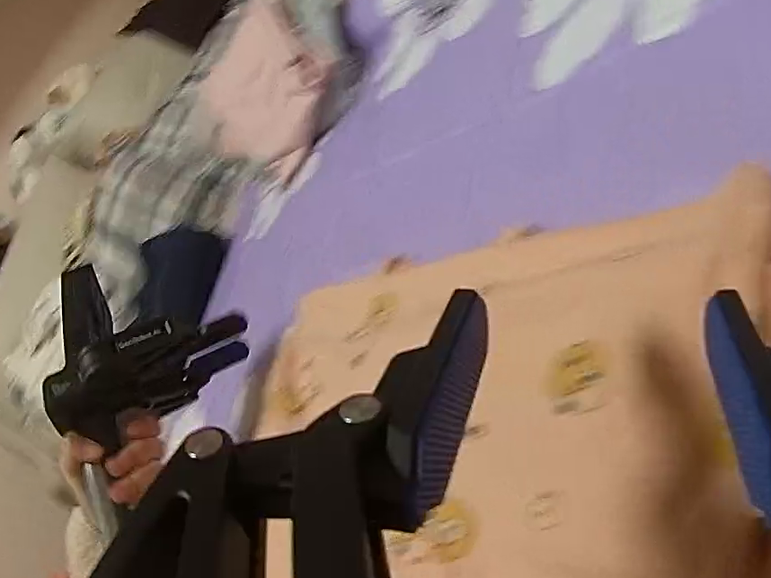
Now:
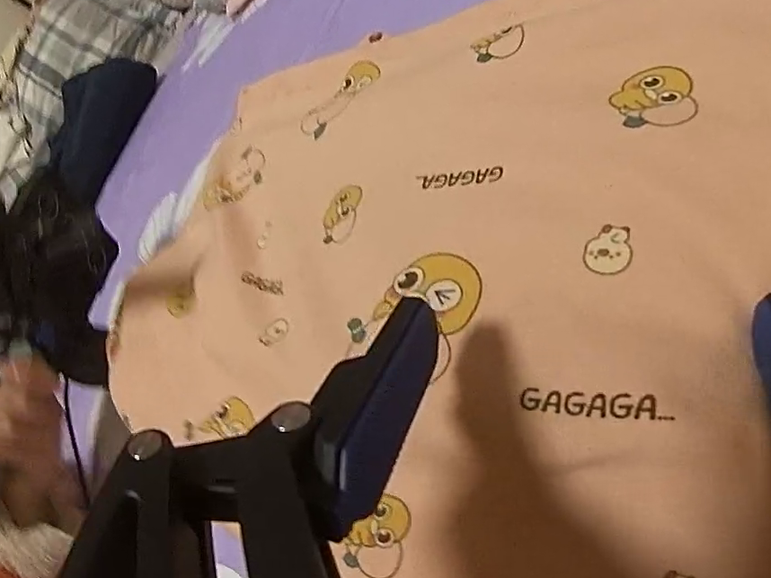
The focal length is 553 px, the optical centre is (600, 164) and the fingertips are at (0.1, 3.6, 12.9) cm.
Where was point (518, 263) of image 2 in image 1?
[499, 513]
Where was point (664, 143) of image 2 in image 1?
[591, 425]
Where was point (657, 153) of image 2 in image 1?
[586, 433]
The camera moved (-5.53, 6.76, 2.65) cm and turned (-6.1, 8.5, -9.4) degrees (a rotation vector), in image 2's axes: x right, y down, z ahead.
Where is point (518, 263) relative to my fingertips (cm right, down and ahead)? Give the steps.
Match in image 1: (499, 513)
Lens distortion: too large to triangulate
Estimated depth ≈ 13.8 cm
Right of the camera = (x - centre x) × depth / focal length = (518 - 600) × 13.8 / 553 = -2.0 cm
Down from the camera = (y - centre y) × depth / focal length = (263 - 164) × 13.8 / 553 = 2.5 cm
Offset = (right, down, depth) - fingertips = (-2.0, 2.5, 13.8) - (0.1, 3.6, 12.9) = (-2.1, -1.1, 0.9) cm
Is that point where the fingertips would close? maybe
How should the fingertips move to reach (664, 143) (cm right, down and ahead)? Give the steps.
Match in image 1: (591, 425)
Lens distortion: too large to triangulate
Estimated depth ≈ 14.2 cm
Right of the camera = (x - centre x) × depth / focal length = (664 - 600) × 14.2 / 553 = 1.6 cm
Down from the camera = (y - centre y) × depth / focal length = (143 - 164) × 14.2 / 553 = -0.5 cm
Offset = (right, down, depth) - fingertips = (1.6, -0.5, 14.2) - (0.1, 3.6, 12.9) = (1.5, -4.1, 1.3) cm
Is that point where the fingertips would close? no
